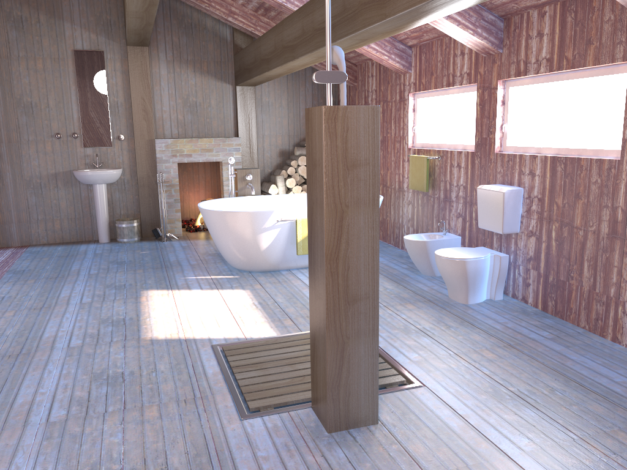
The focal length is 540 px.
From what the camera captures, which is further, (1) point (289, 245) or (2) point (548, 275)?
(1) point (289, 245)

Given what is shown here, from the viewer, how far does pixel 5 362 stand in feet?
11.0

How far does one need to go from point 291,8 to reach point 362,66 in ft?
6.26

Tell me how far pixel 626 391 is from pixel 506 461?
102 centimetres

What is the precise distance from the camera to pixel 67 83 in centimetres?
677

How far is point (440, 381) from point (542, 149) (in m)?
2.07

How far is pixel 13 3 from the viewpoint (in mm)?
6442

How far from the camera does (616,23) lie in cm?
330

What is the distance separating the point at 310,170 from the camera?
2.45m

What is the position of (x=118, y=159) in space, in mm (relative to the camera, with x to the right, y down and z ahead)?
(-2555, -991, 7115)

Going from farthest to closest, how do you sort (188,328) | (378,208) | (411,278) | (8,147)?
(8,147)
(411,278)
(188,328)
(378,208)

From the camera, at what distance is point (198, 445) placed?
2434 mm

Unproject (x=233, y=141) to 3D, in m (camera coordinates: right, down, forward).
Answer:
(-1.08, -1.27, 7.34)

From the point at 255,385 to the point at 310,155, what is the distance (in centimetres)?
133

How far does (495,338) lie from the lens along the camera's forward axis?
360cm

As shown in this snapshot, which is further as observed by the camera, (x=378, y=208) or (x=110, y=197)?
(x=110, y=197)

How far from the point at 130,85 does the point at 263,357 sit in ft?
16.1

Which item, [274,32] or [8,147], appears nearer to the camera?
[274,32]

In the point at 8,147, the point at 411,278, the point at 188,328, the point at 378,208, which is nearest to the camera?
the point at 378,208

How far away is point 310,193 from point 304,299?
2142mm

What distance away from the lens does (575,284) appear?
3768 millimetres

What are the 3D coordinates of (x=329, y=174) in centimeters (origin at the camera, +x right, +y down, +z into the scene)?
(7, -26, 229)

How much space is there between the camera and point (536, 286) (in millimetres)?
4153
